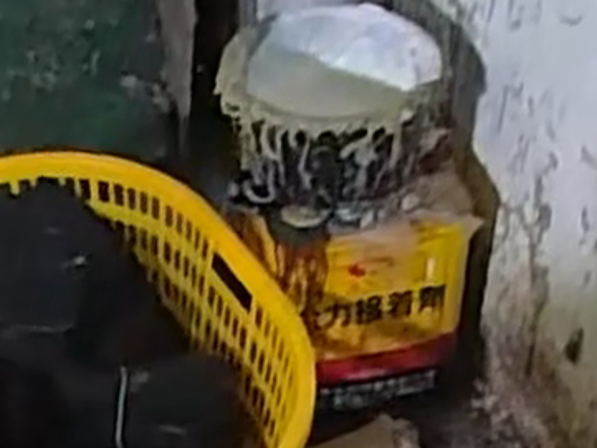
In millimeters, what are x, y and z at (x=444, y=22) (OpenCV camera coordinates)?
(167, -232, 1411)

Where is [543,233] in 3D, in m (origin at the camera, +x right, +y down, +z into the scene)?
(0.268, 0.011, 1.336)

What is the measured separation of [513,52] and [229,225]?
38.8cm

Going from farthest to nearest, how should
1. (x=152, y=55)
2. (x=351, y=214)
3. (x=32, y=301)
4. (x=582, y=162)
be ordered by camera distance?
(x=152, y=55) > (x=32, y=301) > (x=351, y=214) > (x=582, y=162)

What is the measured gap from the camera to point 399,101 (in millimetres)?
1230

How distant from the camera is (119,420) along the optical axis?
1.433 m

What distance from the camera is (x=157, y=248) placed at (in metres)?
1.558

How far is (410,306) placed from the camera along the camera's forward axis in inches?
56.79

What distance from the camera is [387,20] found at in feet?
4.472

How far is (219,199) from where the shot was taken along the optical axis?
4.660ft

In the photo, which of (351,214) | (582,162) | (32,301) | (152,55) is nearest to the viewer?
(582,162)

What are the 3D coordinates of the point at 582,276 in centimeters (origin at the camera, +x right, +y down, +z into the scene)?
(30.0, 5.6, 128.9)

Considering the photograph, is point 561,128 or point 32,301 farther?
point 32,301

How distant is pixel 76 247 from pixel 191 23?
1.469 feet

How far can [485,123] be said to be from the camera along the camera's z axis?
1.428 meters

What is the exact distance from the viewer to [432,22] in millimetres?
1428

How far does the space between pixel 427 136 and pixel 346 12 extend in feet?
0.552

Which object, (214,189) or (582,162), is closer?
(582,162)

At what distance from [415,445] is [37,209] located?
1.899ft

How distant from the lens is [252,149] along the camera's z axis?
4.290ft

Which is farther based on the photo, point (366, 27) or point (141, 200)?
point (141, 200)

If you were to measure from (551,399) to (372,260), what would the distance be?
295 mm

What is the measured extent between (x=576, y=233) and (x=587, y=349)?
145 millimetres
